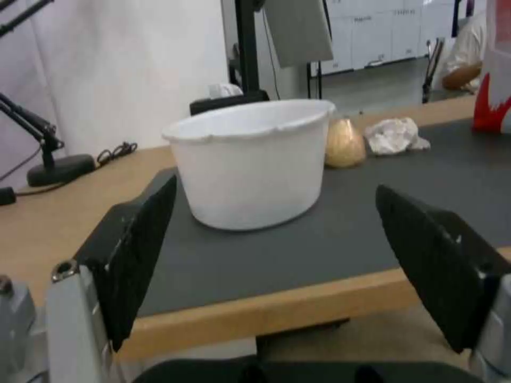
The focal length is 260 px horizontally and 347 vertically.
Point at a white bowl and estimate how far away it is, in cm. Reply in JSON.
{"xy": [250, 158], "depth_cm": 26.2}
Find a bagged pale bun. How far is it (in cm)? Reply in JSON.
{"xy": [345, 152], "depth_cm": 42.0}
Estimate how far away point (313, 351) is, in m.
1.121
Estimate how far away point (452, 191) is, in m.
0.320
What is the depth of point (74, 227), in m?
0.382
